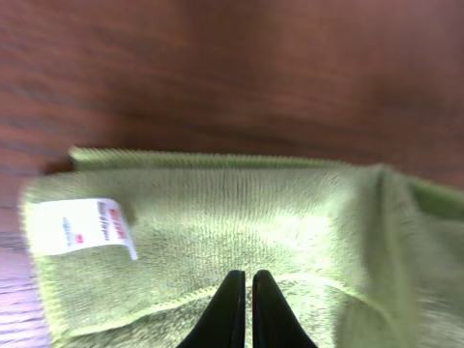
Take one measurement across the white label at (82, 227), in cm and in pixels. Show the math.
Real size ≈ 2.1 cm
Opposite edges: (81, 249), (84, 199)
Size in the image = √((84 - 81)² + (249 - 199)²) = 50 px
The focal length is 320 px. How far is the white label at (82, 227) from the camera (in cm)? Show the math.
Distance = focal length × real size / size in the image = 320 × 2.1 / 50 = 13.4 cm
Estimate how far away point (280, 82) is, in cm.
17.2
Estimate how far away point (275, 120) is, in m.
0.17
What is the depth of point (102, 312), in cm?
14.1
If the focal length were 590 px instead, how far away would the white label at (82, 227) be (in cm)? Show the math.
Distance = focal length × real size / size in the image = 590 × 2.1 / 50 = 24.8 cm
